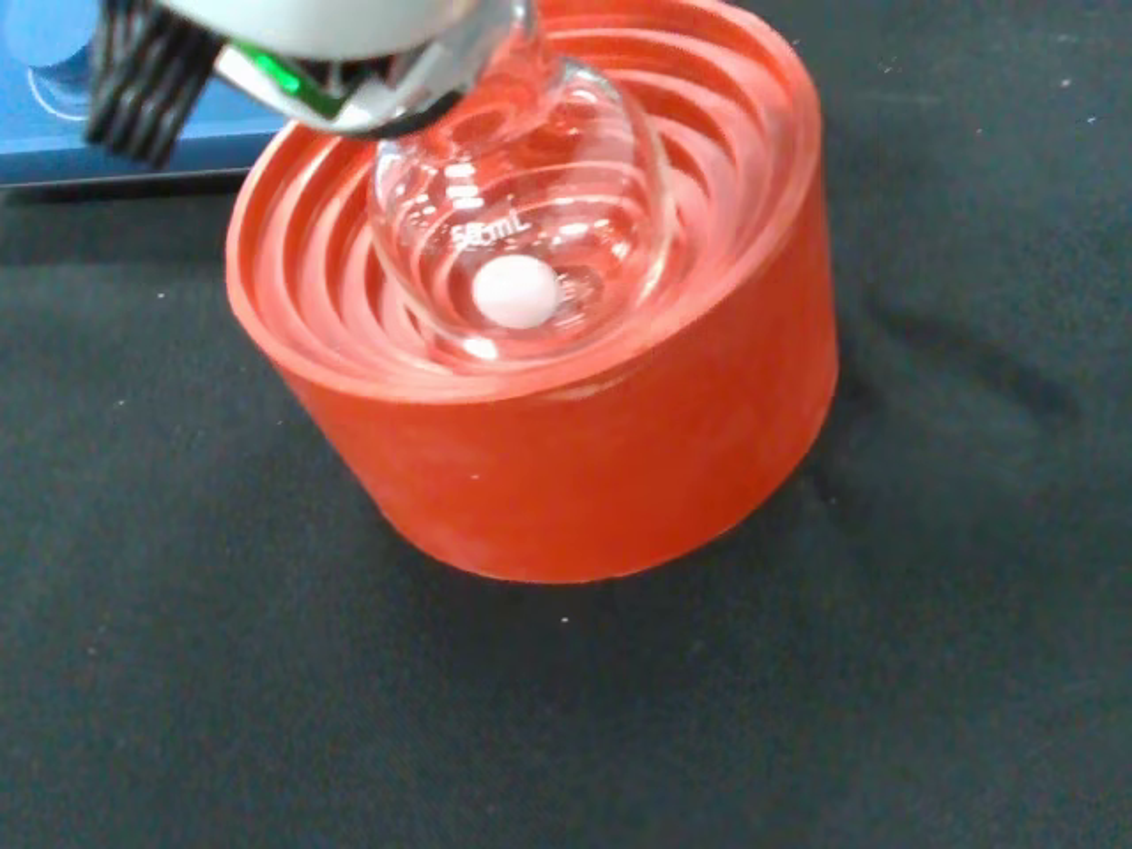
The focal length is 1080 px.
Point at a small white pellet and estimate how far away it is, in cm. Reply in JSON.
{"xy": [517, 294], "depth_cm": 16.2}
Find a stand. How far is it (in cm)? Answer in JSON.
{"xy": [602, 443], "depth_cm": 15.1}
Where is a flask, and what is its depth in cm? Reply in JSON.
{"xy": [531, 213], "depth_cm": 16.0}
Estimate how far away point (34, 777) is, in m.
0.180
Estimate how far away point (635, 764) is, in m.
0.158
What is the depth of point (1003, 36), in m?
0.237
